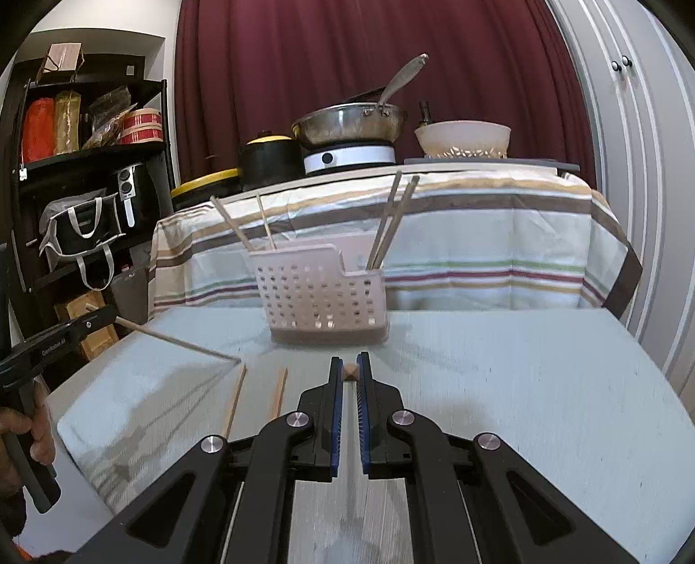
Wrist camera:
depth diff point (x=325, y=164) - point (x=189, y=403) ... 34.5 centimetres
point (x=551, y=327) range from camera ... 32.3 centimetres
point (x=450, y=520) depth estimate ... 3.7 centimetres
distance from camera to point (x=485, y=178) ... 43.0 centimetres
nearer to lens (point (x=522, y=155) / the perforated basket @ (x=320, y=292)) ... The perforated basket @ (x=320, y=292)
